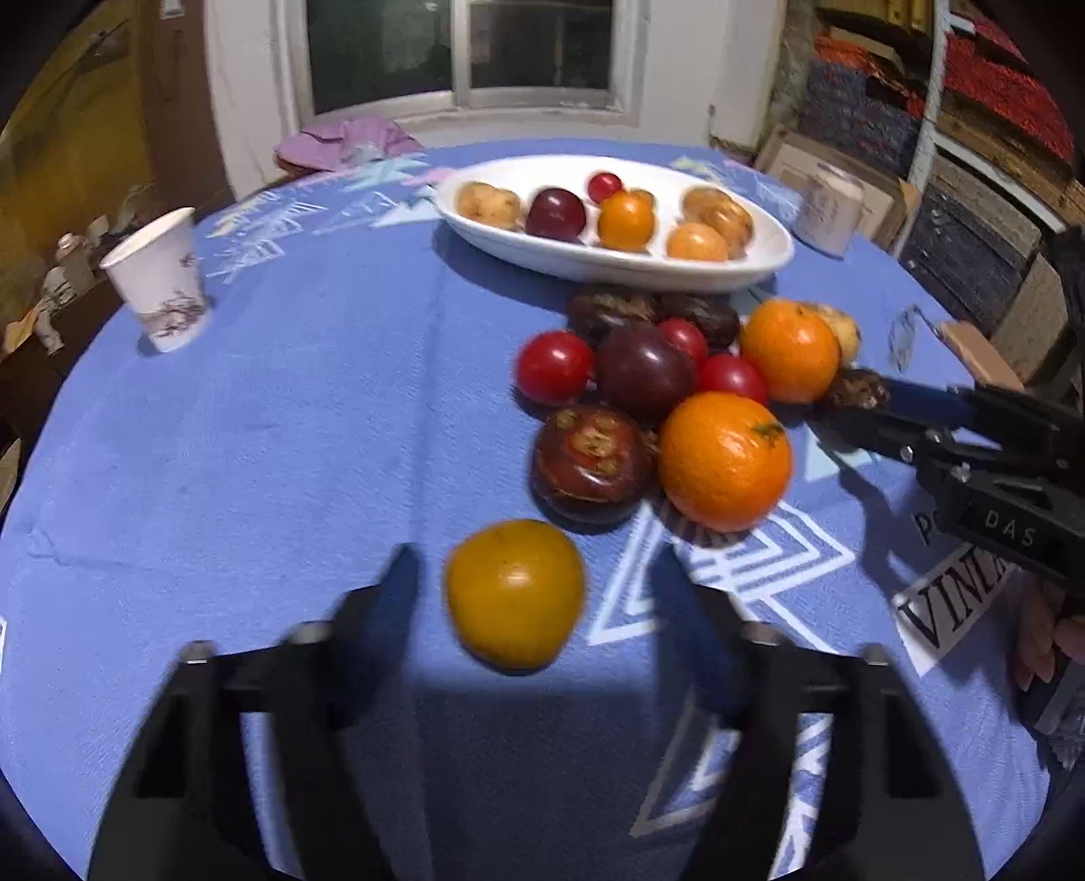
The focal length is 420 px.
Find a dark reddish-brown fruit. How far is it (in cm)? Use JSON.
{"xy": [593, 466], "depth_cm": 12.4}
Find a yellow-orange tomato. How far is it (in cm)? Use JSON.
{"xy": [627, 218], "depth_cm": 21.2}
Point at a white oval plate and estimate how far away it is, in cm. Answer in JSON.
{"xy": [525, 175], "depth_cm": 31.2}
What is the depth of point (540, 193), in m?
0.213
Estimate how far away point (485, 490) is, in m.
0.140
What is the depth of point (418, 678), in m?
0.100
